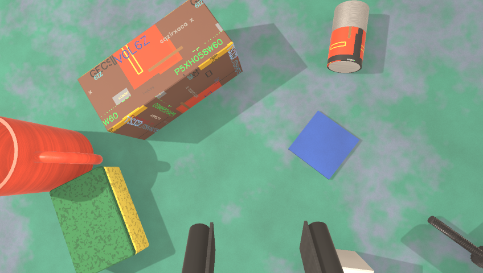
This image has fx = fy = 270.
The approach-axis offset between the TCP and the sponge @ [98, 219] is 9.3 cm.
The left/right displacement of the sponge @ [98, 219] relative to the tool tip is 14.5 cm left.
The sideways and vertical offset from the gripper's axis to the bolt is 18.8 cm right and 9.0 cm down.
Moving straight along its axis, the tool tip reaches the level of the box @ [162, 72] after 14.0 cm.
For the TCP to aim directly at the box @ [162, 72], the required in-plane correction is 7.4 cm left and 4.0 cm up.
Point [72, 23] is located 34.8 cm from the end effector's fingertips.
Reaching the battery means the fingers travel 9.6 cm right, 6.2 cm up and 17.4 cm forward.
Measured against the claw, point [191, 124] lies left.
